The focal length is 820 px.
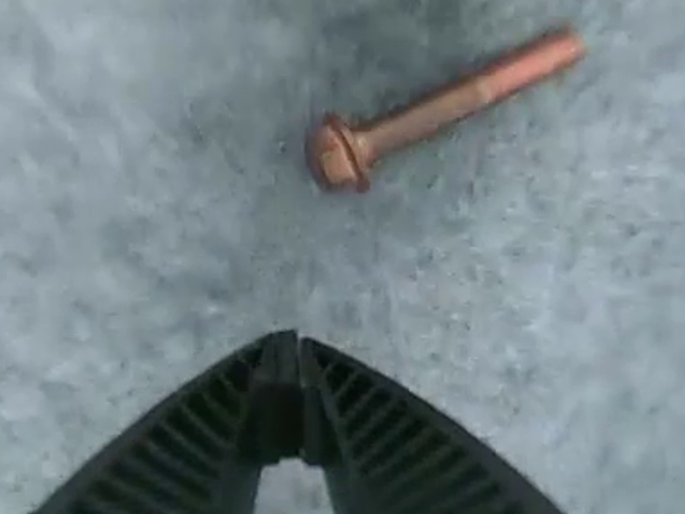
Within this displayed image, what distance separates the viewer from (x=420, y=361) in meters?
0.197

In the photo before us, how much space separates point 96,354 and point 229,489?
0.095 meters

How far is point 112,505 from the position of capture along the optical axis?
0.091m

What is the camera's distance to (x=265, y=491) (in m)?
0.204

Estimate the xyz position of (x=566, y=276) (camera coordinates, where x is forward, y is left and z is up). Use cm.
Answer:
(19.5, -5.3, -0.5)

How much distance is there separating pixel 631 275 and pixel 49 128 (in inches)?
5.37

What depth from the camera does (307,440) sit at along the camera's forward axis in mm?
115

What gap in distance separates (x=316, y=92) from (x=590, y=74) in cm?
6.1

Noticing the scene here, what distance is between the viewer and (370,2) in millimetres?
168

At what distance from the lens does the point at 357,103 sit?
174 mm

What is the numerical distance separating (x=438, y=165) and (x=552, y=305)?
0.046 metres

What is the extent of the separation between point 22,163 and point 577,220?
12.3cm

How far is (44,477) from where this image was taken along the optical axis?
0.191 m

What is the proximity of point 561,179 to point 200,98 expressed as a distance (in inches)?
3.28

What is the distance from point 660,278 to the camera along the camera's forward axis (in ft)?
0.654

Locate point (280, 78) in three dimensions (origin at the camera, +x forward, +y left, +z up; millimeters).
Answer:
(170, 13, 38)

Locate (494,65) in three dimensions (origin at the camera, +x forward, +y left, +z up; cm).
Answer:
(17.5, -3.3, 4.1)

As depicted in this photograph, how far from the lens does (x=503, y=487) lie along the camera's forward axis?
0.303ft
